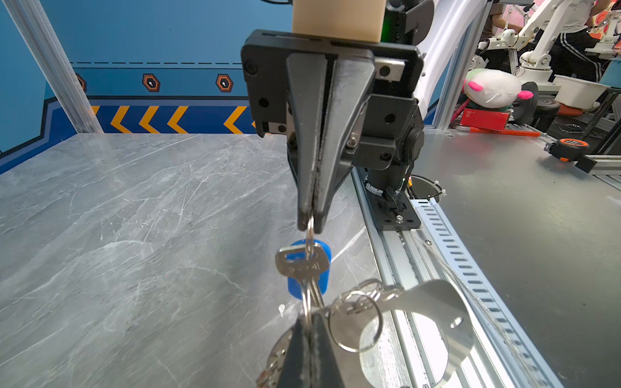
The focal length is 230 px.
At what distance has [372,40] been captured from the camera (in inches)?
5.22

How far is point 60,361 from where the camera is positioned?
217 millimetres

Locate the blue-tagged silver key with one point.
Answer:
(300, 266)

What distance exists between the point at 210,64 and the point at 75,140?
1.263ft

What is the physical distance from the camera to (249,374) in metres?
0.21

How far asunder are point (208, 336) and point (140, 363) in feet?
0.20

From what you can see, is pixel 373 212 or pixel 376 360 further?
pixel 373 212

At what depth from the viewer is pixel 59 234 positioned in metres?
0.34

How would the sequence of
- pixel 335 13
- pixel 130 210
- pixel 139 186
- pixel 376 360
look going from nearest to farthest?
pixel 335 13 → pixel 376 360 → pixel 130 210 → pixel 139 186

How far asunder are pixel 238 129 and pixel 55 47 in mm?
458

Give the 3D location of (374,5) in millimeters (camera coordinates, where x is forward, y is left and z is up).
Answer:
(119, -33, 90)

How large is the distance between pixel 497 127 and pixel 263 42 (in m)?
0.74

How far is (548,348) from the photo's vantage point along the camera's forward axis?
0.23m

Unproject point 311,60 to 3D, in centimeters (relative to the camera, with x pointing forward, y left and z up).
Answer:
(11.7, 0.0, 6.3)

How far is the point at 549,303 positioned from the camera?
0.889ft

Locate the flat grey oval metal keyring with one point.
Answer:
[432, 300]

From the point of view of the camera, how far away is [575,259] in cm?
31.9

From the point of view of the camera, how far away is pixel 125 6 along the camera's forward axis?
1.766 feet

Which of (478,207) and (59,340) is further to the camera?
(478,207)
